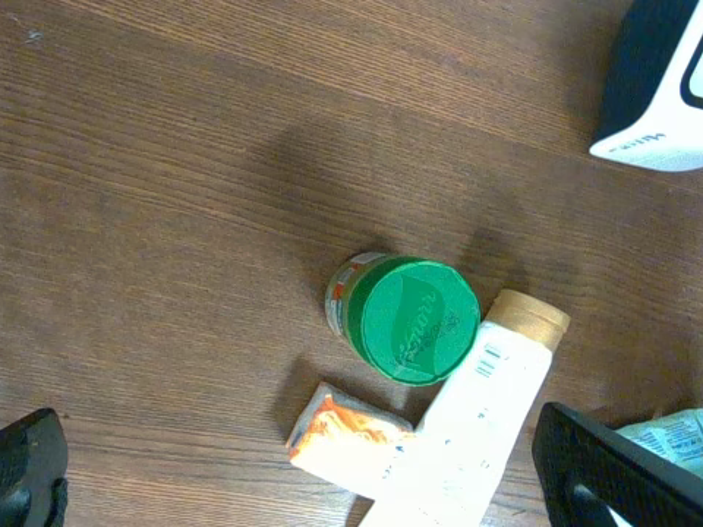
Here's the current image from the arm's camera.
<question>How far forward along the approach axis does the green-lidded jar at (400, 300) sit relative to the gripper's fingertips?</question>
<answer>0.138 m</answer>
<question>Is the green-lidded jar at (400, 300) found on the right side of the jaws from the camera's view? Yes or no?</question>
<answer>yes</answer>
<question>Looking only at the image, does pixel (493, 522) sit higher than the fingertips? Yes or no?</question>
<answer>no</answer>
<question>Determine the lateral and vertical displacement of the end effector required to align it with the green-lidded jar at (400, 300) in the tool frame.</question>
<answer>right 0.050 m, then down 0.051 m</answer>
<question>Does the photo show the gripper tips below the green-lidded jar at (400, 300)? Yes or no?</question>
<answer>yes</answer>
